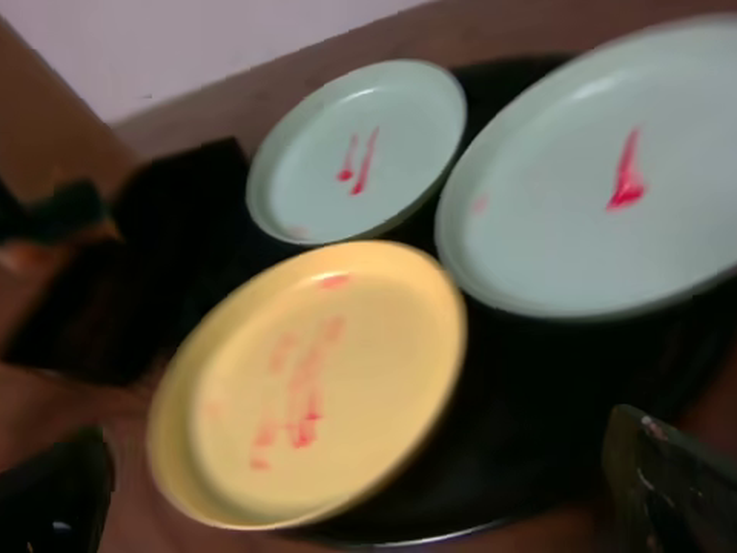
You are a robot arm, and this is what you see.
What depth does the camera see point (664, 326) at in meters?
=> Around 0.223 metres.
For this image, determine the depth of point (607, 165). (in meters)
=> That's 0.276 metres.
how far away is point (180, 473) from the camera in this shot
(in meters)
=> It's 0.270 metres away.
How far into the scene is point (320, 397), counting from the camera in meters?
=> Around 0.278 metres.
What's the camera depth reading for point (687, 86) in meters?
=> Somewhere near 0.268 metres.
